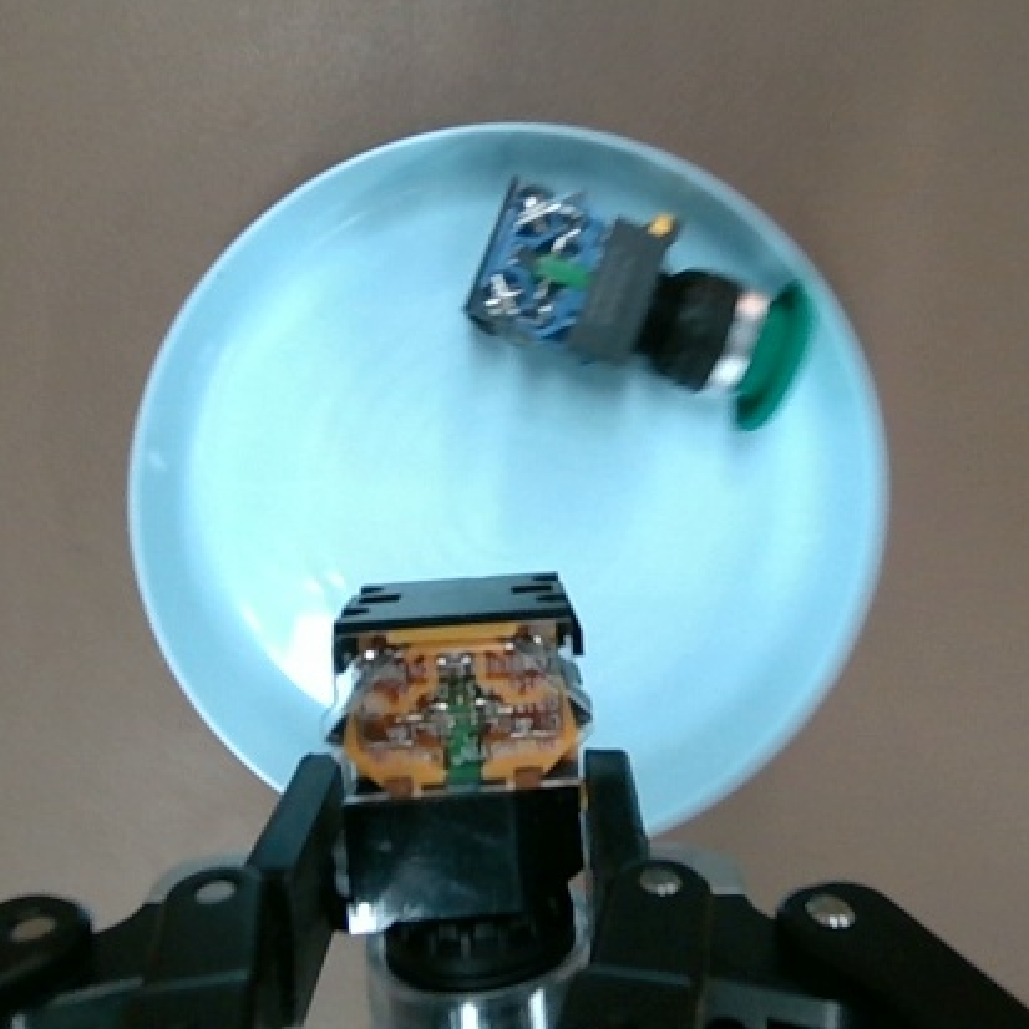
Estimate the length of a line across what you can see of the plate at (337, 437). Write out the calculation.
Physical span ~ 18.2 cm
Edge pixels: (137, 425), (882, 509)
Span in the image = sqrt((882 - 137)**2 + (509 - 425)**2) = 750 px
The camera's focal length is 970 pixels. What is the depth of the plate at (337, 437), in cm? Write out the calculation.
Depth = focal length * physical span / span in the image = 970 * 18.2 / 750 = 23.5 cm
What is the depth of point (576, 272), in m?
0.218
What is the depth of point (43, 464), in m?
0.243
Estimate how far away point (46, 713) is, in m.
0.252
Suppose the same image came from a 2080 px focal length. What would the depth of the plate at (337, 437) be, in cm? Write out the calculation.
Depth = focal length * physical span / span in the image = 2080 * 18.2 / 750 = 50.5 cm
